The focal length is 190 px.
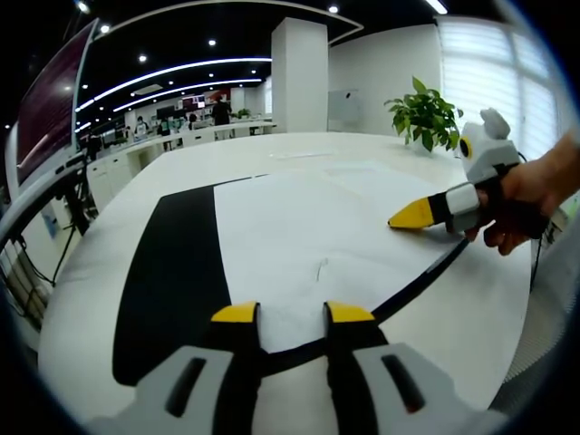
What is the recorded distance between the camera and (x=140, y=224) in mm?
215

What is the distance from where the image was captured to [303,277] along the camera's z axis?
141mm

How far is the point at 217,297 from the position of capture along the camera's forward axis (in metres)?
0.127

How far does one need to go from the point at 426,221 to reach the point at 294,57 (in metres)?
3.018

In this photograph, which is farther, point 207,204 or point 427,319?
point 207,204

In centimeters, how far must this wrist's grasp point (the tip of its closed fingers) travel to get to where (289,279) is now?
2.8

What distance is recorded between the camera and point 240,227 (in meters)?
0.205

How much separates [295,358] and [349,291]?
0.061m

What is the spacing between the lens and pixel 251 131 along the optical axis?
4537 mm

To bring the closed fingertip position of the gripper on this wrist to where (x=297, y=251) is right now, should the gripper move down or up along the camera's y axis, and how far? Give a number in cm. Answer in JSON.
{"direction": "up", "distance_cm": 2.8}

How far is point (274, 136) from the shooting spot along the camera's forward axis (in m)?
0.910

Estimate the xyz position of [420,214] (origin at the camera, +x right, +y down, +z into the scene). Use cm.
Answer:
(12.2, -0.3, 15.3)

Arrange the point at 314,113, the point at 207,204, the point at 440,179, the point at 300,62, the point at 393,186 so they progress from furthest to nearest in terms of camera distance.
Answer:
the point at 314,113 > the point at 300,62 > the point at 440,179 > the point at 393,186 > the point at 207,204

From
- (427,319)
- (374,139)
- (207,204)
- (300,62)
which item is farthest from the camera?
(300,62)

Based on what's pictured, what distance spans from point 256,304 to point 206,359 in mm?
60

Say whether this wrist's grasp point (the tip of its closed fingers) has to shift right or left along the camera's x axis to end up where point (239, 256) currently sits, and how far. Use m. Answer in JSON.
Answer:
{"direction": "left", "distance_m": 0.051}

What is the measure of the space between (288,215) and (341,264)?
93 mm

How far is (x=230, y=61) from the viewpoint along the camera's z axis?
3533 mm

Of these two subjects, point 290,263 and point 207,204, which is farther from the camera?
point 207,204

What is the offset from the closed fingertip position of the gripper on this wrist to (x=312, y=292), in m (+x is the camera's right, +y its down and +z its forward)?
(0.011, -0.005, 0.013)

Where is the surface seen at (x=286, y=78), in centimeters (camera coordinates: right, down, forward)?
(-7.6, -199.1, 220.6)

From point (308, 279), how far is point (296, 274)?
0.035 ft

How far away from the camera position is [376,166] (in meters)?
0.394

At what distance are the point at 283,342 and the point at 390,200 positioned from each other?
0.226 meters

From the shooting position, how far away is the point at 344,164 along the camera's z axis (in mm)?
390

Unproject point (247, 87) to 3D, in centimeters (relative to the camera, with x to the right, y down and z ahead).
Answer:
(-164.5, -482.4, 575.6)

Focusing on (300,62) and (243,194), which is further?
(300,62)
